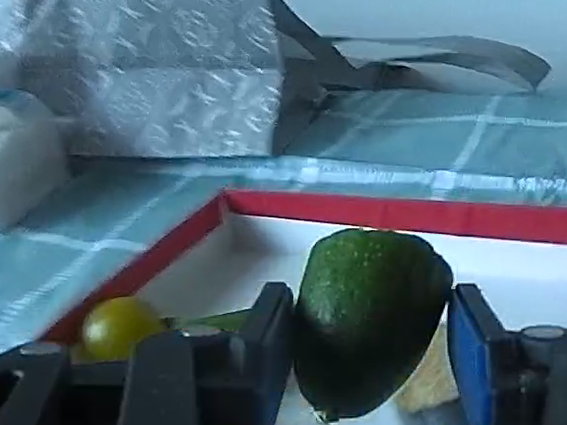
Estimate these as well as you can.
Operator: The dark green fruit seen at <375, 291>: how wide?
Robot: Around 24 mm.
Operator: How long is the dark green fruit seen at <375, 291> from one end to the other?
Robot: Around 35 mm.
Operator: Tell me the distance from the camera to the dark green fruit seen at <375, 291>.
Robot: Around 123 mm.
